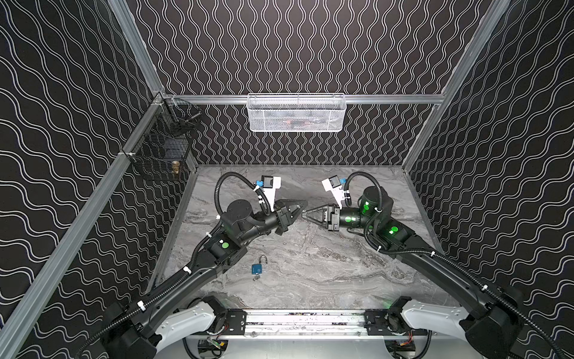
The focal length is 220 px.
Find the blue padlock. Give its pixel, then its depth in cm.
(256, 268), 86.3 cm
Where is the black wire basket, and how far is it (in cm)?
(158, 152), 94.2 cm
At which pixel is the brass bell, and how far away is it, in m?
(175, 164), 0.823 m
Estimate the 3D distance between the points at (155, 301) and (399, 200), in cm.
104.1
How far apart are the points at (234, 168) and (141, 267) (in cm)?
60.8
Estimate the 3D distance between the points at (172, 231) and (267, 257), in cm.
47.4
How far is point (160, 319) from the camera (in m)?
0.428
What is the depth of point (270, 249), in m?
0.925
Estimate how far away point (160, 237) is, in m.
0.966
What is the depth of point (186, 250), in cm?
92.4
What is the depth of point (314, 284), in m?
0.841
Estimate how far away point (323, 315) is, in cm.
78.3
